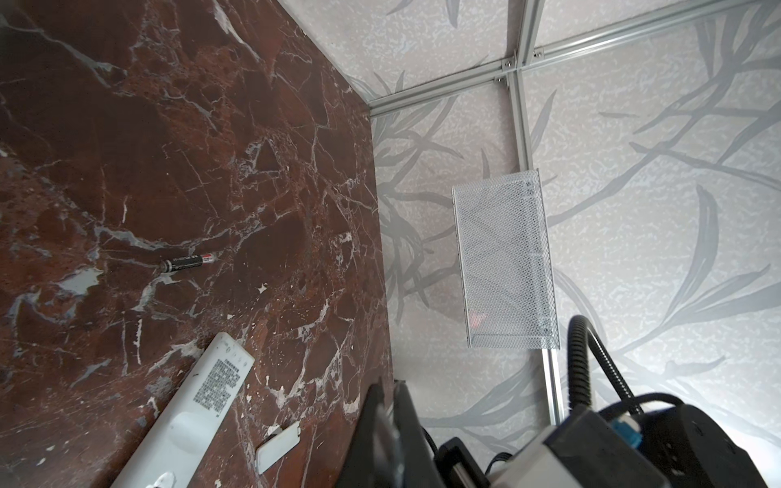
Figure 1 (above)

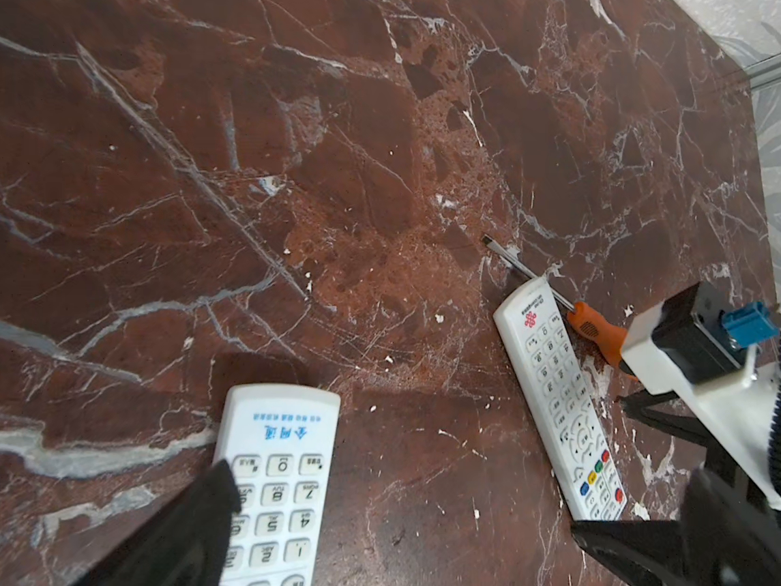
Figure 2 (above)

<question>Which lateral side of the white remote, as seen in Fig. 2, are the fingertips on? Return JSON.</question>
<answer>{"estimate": "left"}</answer>
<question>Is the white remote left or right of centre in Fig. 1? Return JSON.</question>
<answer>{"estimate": "left"}</answer>
